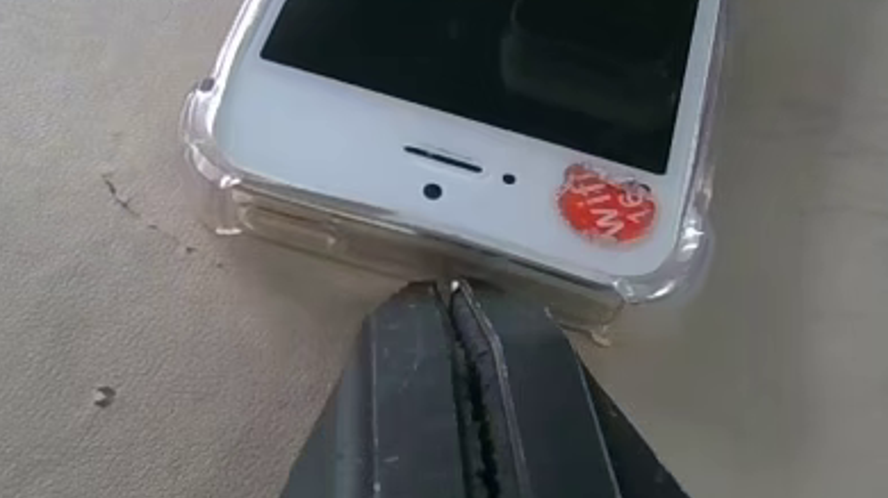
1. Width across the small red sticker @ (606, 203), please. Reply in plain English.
The small red sticker @ (606, 203) is roughly 0.4 inches across.
